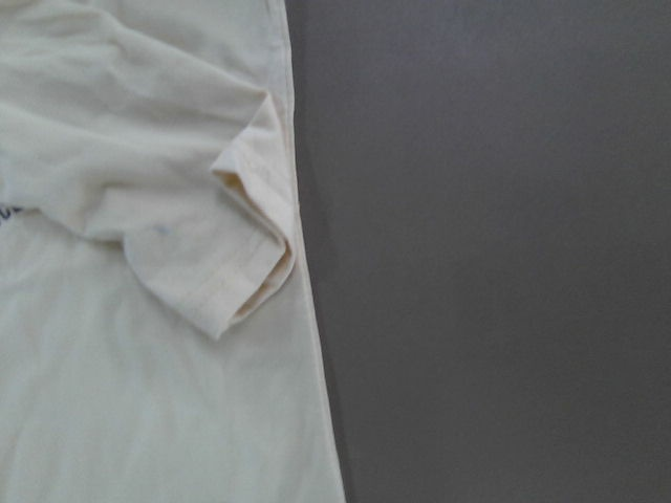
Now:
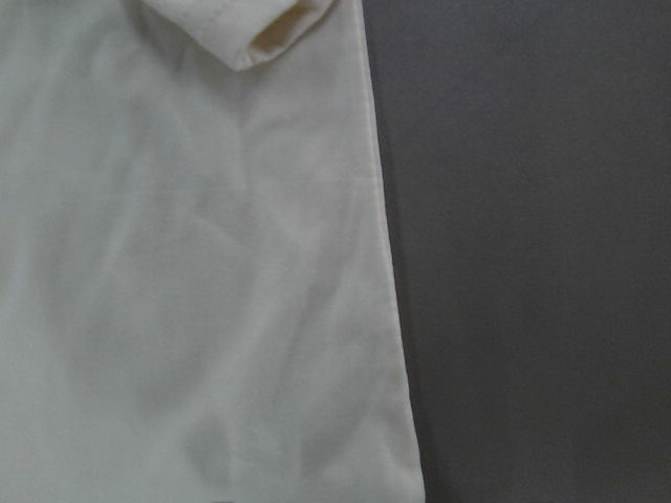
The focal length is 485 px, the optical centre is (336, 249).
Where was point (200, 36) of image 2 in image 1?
[190, 318]
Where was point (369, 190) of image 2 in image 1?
[319, 415]
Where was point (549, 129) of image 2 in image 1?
[454, 367]
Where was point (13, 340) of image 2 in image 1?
out of view
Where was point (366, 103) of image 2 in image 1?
[315, 350]
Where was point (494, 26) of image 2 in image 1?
[408, 290]
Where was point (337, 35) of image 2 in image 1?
[291, 300]
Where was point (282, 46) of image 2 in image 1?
[251, 308]
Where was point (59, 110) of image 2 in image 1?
[91, 353]
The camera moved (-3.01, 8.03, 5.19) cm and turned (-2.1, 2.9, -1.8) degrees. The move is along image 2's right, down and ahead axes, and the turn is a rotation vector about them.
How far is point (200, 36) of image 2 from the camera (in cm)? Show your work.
Match in image 1: (190, 318)
Lens distortion: small
Corrected for the turn = (190, 318) rotated by (2.1, -2.9, 1.8) degrees = (162, 296)
Parallax in y = 296 − 36 = 260 px
Pixels from centre = 296 − 249 = 47 px
Depth = (focal length × move down − pixels from centre × move ahead) / parallax = (485 × 8.03 − 47 × 5.19) / 260 = (3894.55 − 243.93) / 260 = 3650.62 / 260 = 14.0 cm
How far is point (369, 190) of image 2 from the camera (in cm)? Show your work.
Match in image 1: (319, 415)
Lens distortion: small
Corrected for the turn = (319, 415) rotated by (2.1, -2.9, 1.8) degrees = (290, 395)
Parallax in y = 395 − 190 = 205 px
Pixels from centre = 395 − 249 = 146 px
Depth = (focal length × move down − pixels from centre × move ahead) / parallax = (485 × 8.03 − 146 × 5.19) / 205 = (3894.55 − 757.74) / 205 = 3136.81 / 205 = 15.3 cm
